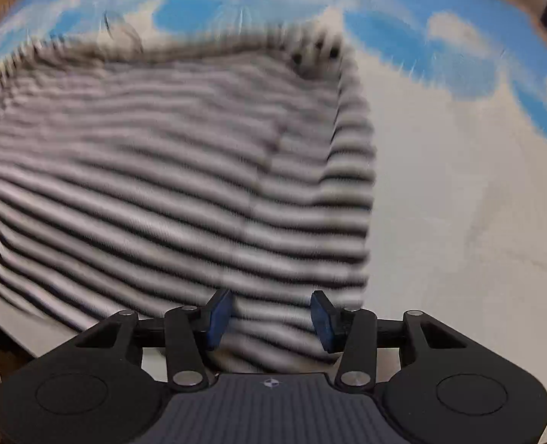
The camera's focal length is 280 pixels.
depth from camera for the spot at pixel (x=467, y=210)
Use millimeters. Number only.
224
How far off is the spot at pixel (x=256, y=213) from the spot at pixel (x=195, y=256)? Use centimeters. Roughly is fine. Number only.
4
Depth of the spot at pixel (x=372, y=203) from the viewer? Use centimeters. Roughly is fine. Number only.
22
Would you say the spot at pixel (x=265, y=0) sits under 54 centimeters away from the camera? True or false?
true
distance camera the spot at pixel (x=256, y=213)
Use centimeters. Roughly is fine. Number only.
16
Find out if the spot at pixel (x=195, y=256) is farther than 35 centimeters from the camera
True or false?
false
